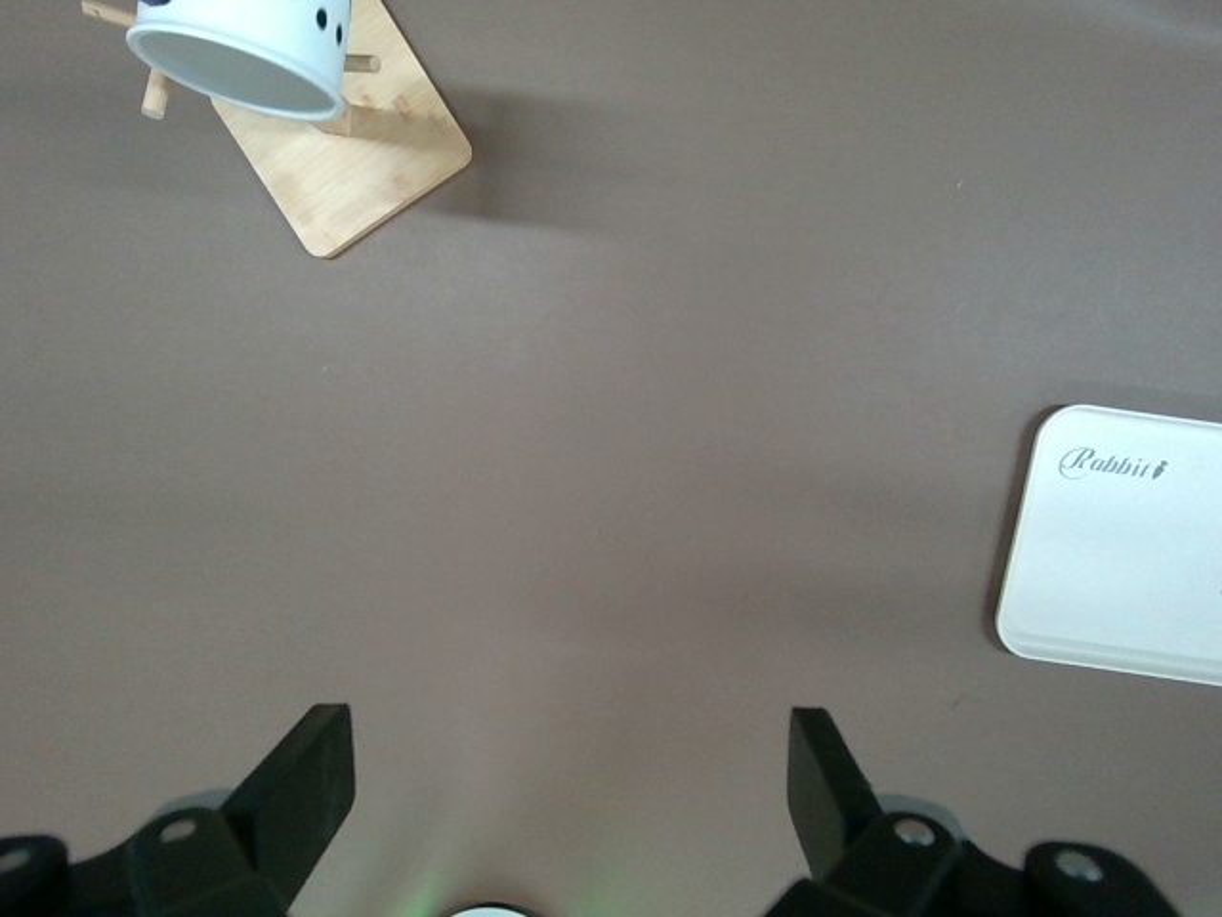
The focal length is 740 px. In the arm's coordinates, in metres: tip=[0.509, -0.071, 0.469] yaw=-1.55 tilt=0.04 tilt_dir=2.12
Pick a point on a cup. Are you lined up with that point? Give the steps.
Cup: at (230, 48)
Going straight down, the gripper lands at: (626, 478)
Error right in the picture ≈ -0.182 m
Error up in the picture ≈ 0.245 m
Picture right, in the arm's axes = (cos(yaw), sin(yaw)) = (cos(-1.55), sin(-1.55)) = (0.021, -1.000)
Picture up, in the arm's axes = (-sin(yaw), cos(yaw)) = (1.000, 0.021)
Move = error right · picture right + error up · picture up = -0.182 · (0.021, -1.000) + 0.245 · (1.000, 0.021) = (0.241, 0.187) m
Target = tip + move = (0.509, -0.071) + (0.241, 0.187) = (0.750, 0.116) m
Distance to move = √(0.241² + 0.187²) = 0.305 m
Lined up (within 0.02 m)? 0.305 ≥ 0.02, so no
